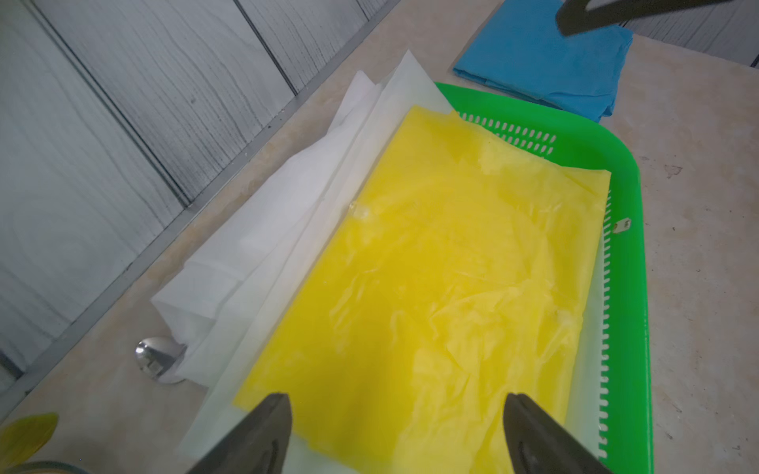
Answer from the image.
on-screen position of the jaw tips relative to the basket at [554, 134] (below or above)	below
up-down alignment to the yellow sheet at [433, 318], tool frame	1.1 inches down
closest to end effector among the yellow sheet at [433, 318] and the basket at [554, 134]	the yellow sheet
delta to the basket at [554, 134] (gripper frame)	6.9 inches right, 2.6 inches up, 9.5 inches forward
